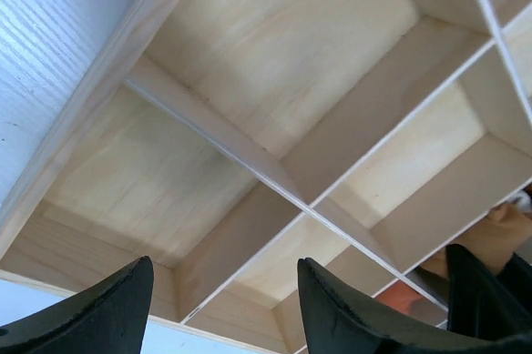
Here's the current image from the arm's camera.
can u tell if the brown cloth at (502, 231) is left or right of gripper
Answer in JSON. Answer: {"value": "right"}
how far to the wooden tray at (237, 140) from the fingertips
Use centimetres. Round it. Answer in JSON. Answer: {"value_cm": 7}
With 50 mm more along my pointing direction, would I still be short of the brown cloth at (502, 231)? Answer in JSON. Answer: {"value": true}
